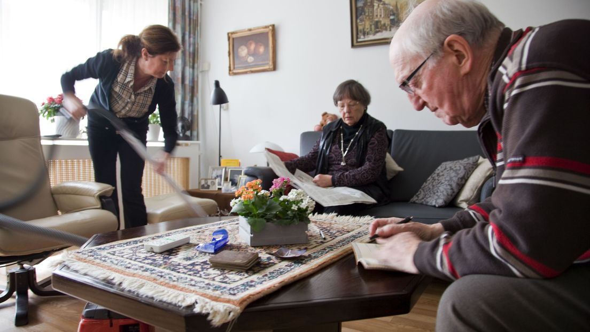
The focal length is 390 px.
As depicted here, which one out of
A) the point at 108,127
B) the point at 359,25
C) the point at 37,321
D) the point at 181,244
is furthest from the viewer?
the point at 359,25

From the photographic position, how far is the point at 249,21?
3.66 m

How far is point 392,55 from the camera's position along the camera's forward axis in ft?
2.82

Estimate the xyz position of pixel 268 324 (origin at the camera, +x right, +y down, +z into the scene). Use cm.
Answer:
(-5, 27, 65)

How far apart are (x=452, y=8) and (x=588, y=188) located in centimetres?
42

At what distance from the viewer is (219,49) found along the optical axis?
384 cm

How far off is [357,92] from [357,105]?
0.26ft

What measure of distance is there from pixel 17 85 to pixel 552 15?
3.64 metres

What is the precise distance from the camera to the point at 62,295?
1824mm

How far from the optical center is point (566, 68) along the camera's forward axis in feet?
1.76

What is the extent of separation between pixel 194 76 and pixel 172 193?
4.51ft

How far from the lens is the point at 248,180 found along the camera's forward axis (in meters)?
2.34

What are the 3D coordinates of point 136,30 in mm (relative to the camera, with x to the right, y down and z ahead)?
(-1387, -1181, 3387)

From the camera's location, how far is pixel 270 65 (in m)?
3.53

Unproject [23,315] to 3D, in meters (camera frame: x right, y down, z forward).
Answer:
(-1.08, 0.60, 1.54)

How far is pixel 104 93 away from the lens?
6.46 ft

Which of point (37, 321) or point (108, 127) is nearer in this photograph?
point (37, 321)

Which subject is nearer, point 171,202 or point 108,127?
point 108,127

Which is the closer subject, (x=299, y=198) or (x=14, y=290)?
(x=299, y=198)

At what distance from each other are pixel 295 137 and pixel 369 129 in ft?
3.99

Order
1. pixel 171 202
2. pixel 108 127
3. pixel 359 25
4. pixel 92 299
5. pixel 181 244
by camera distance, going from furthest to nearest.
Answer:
pixel 359 25
pixel 171 202
pixel 108 127
pixel 181 244
pixel 92 299

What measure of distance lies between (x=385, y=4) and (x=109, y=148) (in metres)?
2.24

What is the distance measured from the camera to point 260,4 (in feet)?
11.8
